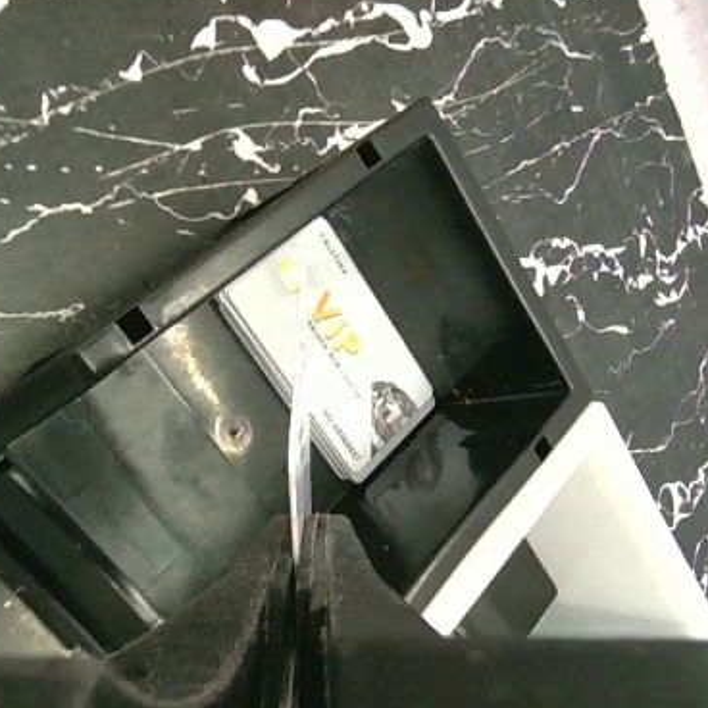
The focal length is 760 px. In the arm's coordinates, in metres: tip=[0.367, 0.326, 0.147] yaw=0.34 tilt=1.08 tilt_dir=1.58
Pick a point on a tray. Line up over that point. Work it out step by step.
Tray: pixel (95, 456)
Spot straight below the gripper: (119, 524)
Gap right in the picture ≈ -0.009 m
Gap up in the picture ≈ 0.022 m
Picture right, in the arm's axes = (cos(yaw), sin(yaw)) = (cos(0.34), sin(0.34)) = (0.943, 0.333)
Picture up, in the arm's axes = (-sin(yaw), cos(yaw)) = (-0.333, 0.943)
Move = gap right * picture right + gap up * picture up = -0.009 * (0.943, 0.333) + 0.022 * (-0.333, 0.943) = (-0.016, 0.018) m
New position = tip + move = (0.367, 0.326) + (-0.016, 0.018) = (0.351, 0.344) m
Length of the move = sqrt((-0.016)^2 + 0.018^2) = 0.024 m
Lined up before moving (within 0.02 m)? 0.024 >= 0.02, so no
